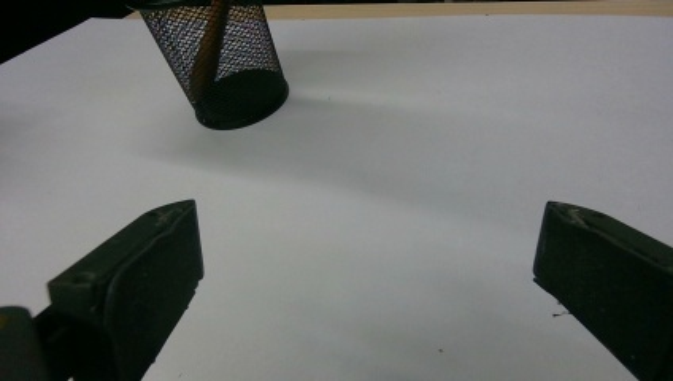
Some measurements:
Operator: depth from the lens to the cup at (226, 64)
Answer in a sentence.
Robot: I'd estimate 9.5 in.
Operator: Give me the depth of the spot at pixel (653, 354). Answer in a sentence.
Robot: I'd estimate 2.5 in.
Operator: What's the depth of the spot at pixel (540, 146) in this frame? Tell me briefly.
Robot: Maybe 8.1 in.
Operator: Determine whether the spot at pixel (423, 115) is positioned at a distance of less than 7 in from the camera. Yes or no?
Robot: No
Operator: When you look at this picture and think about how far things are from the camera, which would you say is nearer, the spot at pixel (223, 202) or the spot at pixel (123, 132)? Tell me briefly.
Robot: Closer: the spot at pixel (223, 202)
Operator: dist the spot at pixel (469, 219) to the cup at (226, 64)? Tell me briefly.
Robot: Straight line: 7.5 in.
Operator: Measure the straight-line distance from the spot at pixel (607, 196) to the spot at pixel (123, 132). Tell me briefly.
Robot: Estimated: 13.8 in.
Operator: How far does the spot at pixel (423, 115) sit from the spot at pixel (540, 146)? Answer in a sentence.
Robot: My estimate is 3.0 in.
